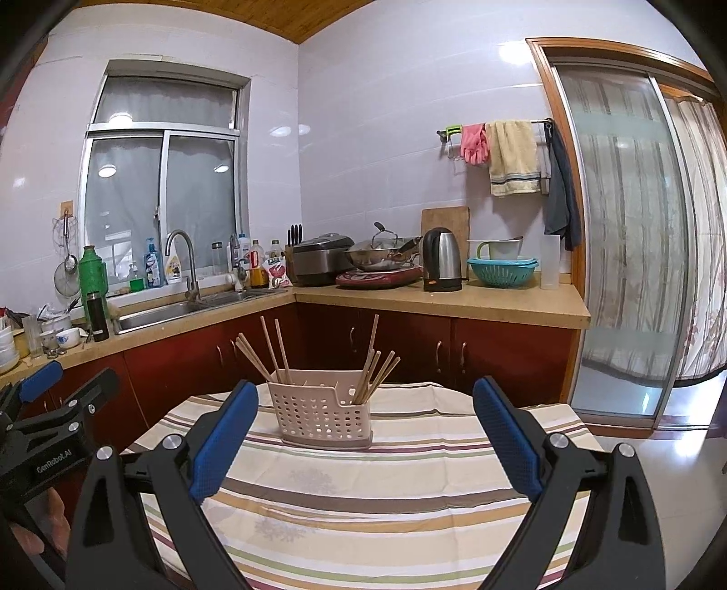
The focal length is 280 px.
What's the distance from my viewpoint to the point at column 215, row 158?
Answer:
147 cm or so.
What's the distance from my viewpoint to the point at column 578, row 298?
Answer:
72 cm or so.
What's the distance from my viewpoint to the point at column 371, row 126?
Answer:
142 cm or so.
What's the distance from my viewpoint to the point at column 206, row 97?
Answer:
131 cm or so.
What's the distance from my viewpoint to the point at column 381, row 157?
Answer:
143 cm or so.
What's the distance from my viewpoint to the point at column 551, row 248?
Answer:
85 cm or so.
